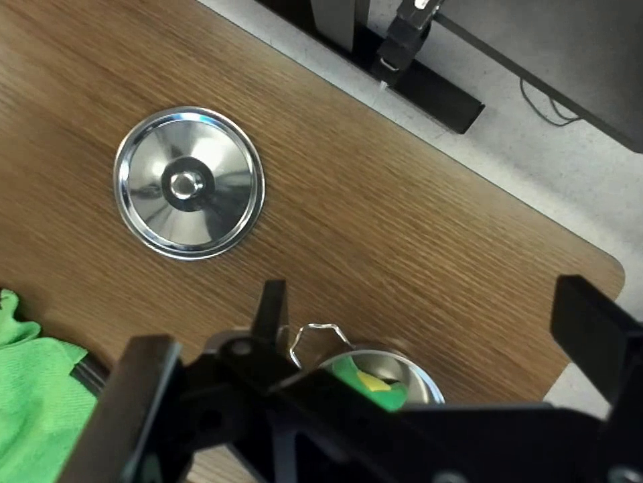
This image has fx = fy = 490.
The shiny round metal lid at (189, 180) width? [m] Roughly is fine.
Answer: The real-world width of the shiny round metal lid at (189, 180) is close to 0.10 meters.
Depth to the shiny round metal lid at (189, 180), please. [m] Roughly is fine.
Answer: Seen from the camera, the shiny round metal lid at (189, 180) lies at a depth of 0.31 meters.
